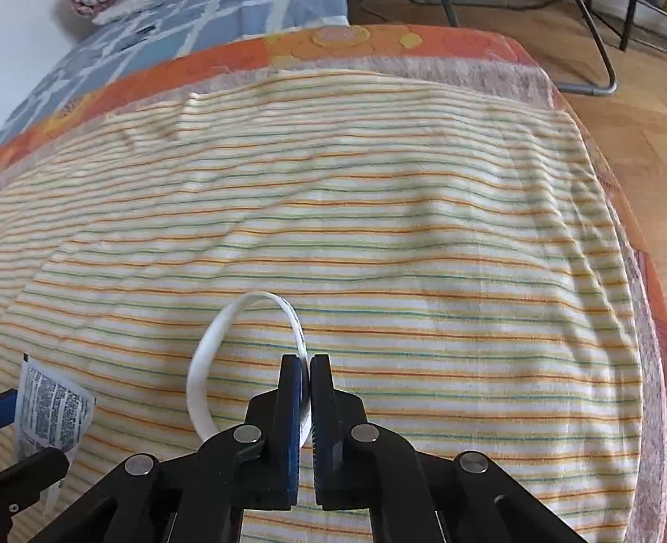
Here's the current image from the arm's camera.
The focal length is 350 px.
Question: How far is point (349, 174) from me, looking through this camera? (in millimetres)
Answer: Roughly 191 millimetres from the viewpoint.

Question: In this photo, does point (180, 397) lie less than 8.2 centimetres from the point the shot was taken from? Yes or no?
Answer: No.

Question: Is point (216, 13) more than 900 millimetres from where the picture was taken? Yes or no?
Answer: No.

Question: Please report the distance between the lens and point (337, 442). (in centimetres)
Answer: Depth: 8 centimetres.

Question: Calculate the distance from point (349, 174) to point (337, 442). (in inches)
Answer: Somewhere around 6 inches.

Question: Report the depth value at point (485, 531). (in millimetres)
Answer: 47 millimetres or so.

